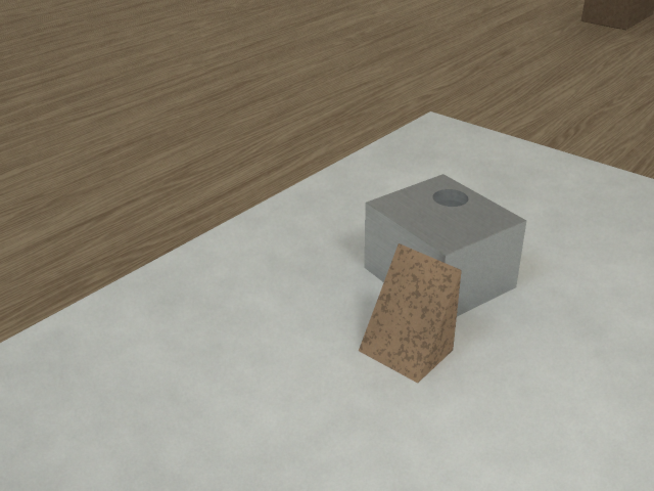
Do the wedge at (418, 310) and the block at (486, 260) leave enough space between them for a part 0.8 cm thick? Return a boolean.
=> true
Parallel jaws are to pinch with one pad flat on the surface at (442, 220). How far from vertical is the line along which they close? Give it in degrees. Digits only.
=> 0
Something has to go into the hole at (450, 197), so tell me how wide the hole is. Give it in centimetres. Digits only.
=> 2.6
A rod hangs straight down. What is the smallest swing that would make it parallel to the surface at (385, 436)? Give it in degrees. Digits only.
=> 90
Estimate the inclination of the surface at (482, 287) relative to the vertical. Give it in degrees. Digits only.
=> 0
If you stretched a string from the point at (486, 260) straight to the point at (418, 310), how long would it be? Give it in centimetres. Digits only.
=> 7.4
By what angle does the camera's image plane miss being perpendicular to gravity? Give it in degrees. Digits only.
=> 57
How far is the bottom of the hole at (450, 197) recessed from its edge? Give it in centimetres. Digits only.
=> 0.9
